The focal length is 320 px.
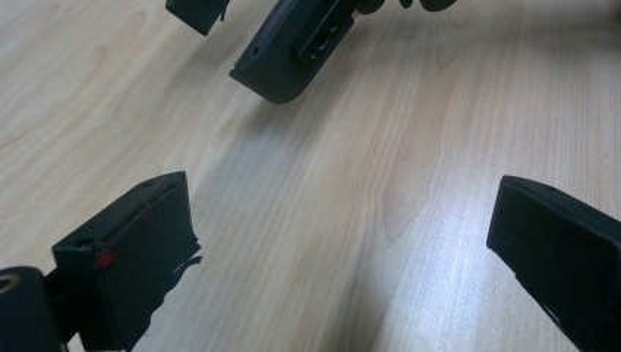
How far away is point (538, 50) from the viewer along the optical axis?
0.738 feet

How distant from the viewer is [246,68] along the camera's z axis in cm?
10.0

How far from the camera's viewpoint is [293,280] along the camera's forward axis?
150mm

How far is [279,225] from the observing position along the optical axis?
0.533ft

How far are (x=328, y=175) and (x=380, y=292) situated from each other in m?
0.066

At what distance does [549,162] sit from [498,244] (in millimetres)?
126

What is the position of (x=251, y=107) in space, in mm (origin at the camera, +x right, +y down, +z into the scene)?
(-37, -43, 197)

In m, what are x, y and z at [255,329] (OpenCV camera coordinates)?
(-0.024, 0.067, 0.140)

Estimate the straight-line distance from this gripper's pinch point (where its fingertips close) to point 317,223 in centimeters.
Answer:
5.3

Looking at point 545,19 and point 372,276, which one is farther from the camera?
point 545,19

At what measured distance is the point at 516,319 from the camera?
0.143m

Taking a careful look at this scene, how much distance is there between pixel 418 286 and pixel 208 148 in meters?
0.133

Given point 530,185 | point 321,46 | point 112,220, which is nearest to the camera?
point 112,220

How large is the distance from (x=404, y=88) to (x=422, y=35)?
0.055 m

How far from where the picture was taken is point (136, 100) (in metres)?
0.199

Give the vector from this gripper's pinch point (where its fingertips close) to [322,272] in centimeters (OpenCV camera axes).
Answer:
(-0.4, 3.8, 3.8)

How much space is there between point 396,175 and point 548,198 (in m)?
0.102

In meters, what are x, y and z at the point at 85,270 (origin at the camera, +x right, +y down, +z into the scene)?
(-0.035, 0.014, 0.048)

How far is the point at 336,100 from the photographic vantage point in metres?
0.201

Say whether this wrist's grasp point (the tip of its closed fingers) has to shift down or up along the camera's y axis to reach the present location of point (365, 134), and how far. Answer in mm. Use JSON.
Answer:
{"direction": "up", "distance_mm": 32}

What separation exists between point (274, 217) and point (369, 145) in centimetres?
6.9

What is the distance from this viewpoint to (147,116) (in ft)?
0.634

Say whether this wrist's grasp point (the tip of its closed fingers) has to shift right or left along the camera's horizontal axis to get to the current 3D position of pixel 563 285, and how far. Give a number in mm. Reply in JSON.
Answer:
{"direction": "right", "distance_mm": 48}

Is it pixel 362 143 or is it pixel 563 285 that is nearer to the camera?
pixel 563 285

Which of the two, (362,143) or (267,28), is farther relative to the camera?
(362,143)

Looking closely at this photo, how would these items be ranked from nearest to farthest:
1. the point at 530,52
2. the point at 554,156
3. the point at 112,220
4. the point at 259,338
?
the point at 112,220
the point at 259,338
the point at 554,156
the point at 530,52

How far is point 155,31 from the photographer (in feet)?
0.751
